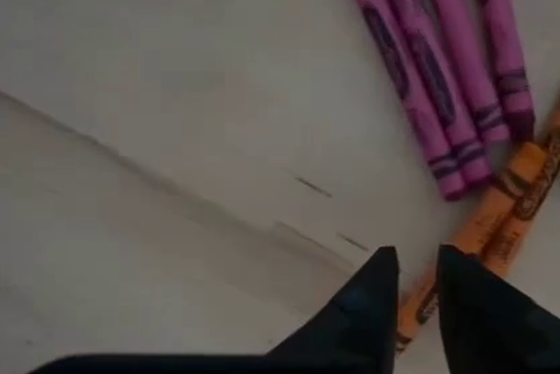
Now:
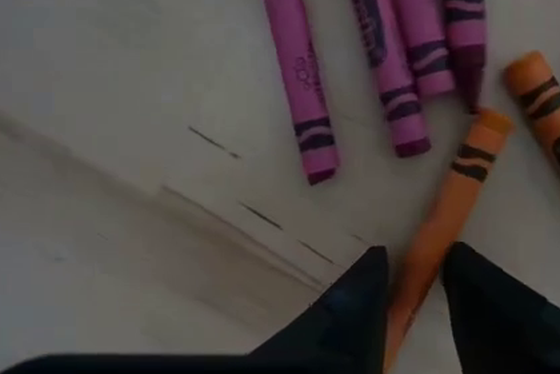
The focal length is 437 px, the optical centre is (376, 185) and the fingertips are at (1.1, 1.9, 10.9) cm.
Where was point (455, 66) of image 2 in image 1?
[509, 122]
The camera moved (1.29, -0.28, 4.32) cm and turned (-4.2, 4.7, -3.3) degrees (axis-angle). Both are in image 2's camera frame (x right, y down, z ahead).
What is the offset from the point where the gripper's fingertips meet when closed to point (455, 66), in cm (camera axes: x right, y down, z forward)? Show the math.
In image 1: (509, 122)
Lens distortion: small
Corrected for the turn = (509, 122) rotated by (4.2, -4.7, 3.3) degrees = (476, 97)
Shift in y = 97 − 66 = 31 px
Pixels from centre = 97 − 185 = -88 px
Depth = (focal length × move down − pixels from centre × move ahead) ÷ shift = (437 × (-0.28) − (-88) × 4.32) ÷ 31 = (-122.36 − (-380.16)) ÷ 31 = 257.8 ÷ 31 = 8.3 cm
Right of the camera = (x − centre x) × depth ÷ focal length = (455 − 376) × 8.3 ÷ 437 = 1.5 cm
Down from the camera = (y − centre y) × depth ÷ focal length = (66 − 185) × 8.3 ÷ 437 = -2.3 cm
Offset = (right, down, depth) − fingertips = (1.5, -2.3, 8.3) − (1.1, 1.9, 10.9) = (0.4, -4.2, -2.6) cm
Would the fingertips close on that exact spot? no
